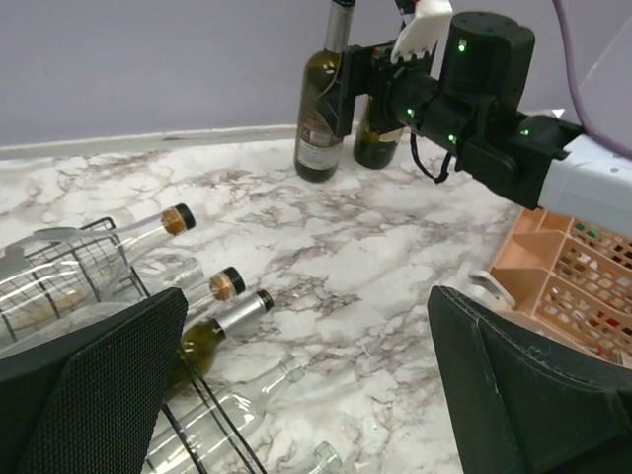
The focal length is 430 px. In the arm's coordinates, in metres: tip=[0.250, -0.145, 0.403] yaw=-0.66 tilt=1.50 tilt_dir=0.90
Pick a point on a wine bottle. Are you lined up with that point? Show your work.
Wine bottle: pixel (245, 399)
Spot straight below the gripper: (262, 470)
Gap right in the image ≈ -0.024 m
Gap up in the image ≈ 0.065 m
Image right, in the arm's axes = (cos(yaw), sin(yaw)) = (cos(-0.66), sin(-0.66)) = (0.790, -0.613)
Image up, in the arm's axes = (-sin(yaw), cos(yaw)) = (0.613, 0.790)
Move = gap right × image right + gap up × image up = -0.024 × (0.790, -0.613) + 0.065 × (0.613, 0.790) = (0.021, 0.066) m
Target = tip + move = (0.250, -0.145) + (0.021, 0.066) = (0.271, -0.079) m
Length of the move = √(0.021² + 0.066²) = 0.069 m
Lined up (within 0.02 m)? 0.069 ≥ 0.02, so no
